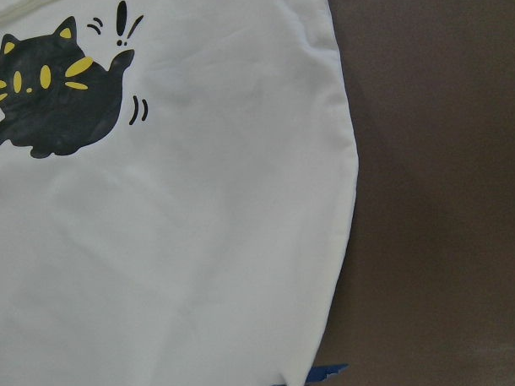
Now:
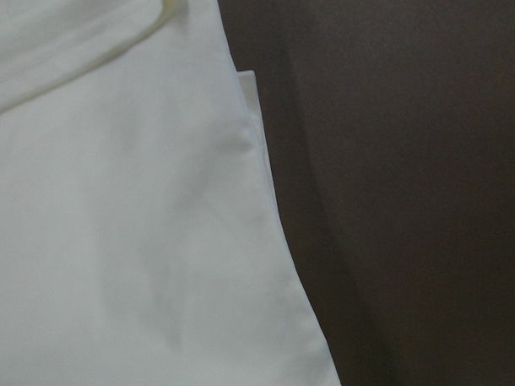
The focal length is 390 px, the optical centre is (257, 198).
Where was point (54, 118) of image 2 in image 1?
out of view
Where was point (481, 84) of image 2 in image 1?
out of view
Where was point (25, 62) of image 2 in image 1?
out of view
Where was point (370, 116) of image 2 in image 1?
out of view
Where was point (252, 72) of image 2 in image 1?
out of view
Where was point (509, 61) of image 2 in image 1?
out of view
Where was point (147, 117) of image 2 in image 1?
out of view
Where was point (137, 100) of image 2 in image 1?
out of view
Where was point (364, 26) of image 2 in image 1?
out of view
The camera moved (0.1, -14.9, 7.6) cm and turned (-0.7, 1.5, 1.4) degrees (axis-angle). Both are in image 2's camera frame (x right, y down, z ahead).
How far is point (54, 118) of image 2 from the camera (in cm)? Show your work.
In image 1: out of view, so can't triangulate
Depth by eye ≈ 22.8 cm
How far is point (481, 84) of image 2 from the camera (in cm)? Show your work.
In image 1: out of view, so can't triangulate
Depth by eye ≈ 18.0 cm
